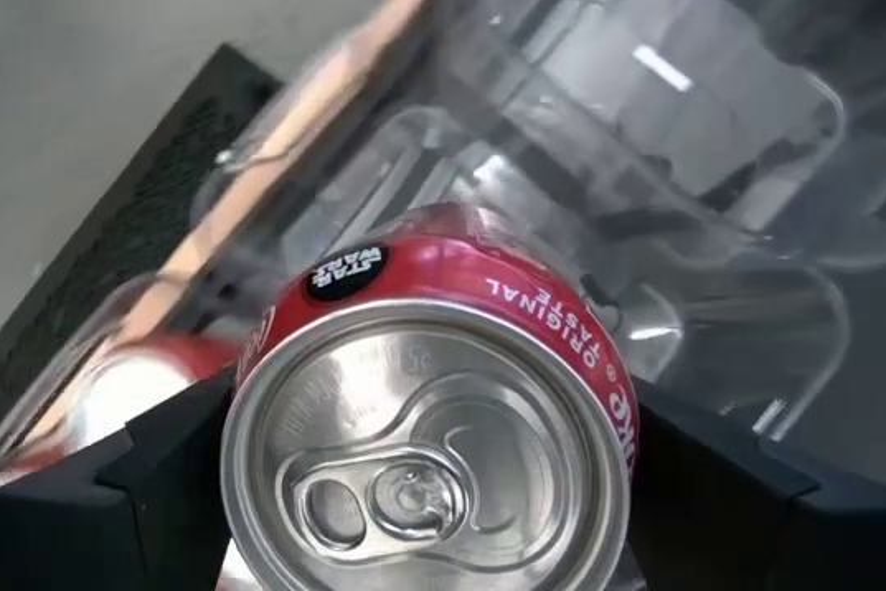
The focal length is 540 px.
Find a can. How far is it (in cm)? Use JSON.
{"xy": [428, 441], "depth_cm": 7.9}
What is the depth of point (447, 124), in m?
0.347
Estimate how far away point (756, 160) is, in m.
0.333
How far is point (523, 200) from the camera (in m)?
0.341
